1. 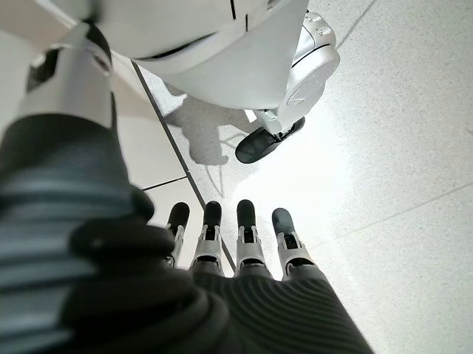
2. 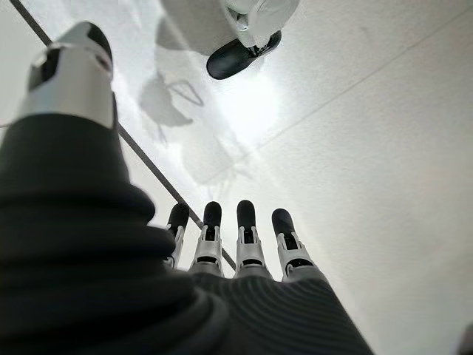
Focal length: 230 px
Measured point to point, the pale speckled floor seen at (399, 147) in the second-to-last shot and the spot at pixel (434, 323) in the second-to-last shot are 16.0 in apart.
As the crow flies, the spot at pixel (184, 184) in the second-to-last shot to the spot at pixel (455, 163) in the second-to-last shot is 23.8 in.
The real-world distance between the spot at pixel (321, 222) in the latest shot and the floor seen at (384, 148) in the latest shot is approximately 10.6 in.
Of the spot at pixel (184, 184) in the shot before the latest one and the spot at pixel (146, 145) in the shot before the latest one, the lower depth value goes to the spot at pixel (146, 145) in the shot before the latest one.
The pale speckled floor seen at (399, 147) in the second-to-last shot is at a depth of 21.2 in.
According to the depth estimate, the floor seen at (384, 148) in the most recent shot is 25.4 in from the camera.
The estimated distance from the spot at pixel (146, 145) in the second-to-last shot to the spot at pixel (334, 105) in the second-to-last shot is 17.3 in.
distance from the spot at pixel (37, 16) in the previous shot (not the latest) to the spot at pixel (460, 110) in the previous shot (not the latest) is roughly 31.7 in
